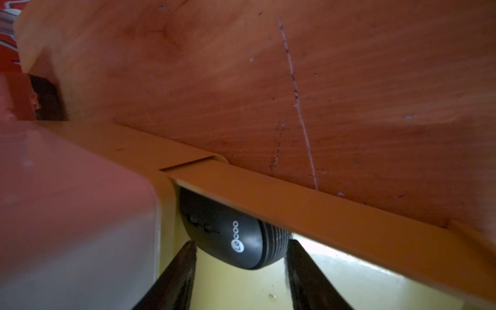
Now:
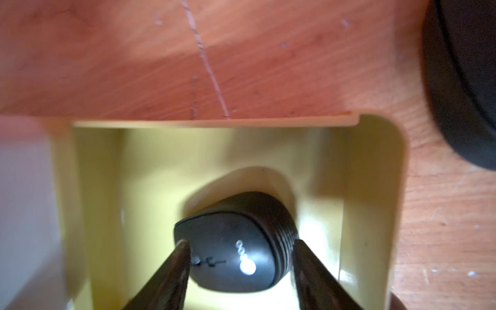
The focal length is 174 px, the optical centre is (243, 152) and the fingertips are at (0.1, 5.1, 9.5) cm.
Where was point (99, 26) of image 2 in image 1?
[188, 52]
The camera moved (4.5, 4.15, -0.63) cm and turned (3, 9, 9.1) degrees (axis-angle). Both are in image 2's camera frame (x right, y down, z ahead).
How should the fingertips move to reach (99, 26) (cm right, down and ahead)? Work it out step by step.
Same point in image 1: (188, 52)
Lens distortion: small
With the camera's turn undone = (188, 52) rotated by (-3, -9, -9.1) degrees = (143, 70)
Parallax in x = 143 − 99 = 44 px
Pixels from centre = 143 − 243 = -100 px
Depth = (focal length × move right − pixels from centre × move ahead) ÷ parallax = (174 × 4.5 − (-100) × (-0.63)) ÷ 44 = (783 − 63) ÷ 44 = 720 ÷ 44 = 16.4 cm
Right of the camera ≈ -13.7 cm
Down from the camera ≈ -11.1 cm
From the fingertips = (right, down, depth) − fingertips = (-13.7, -11.1, 16.4) − (0.1, 5.1, 9.5) = (-13.8, -16.2, 6.9) cm
Between the fingers? no
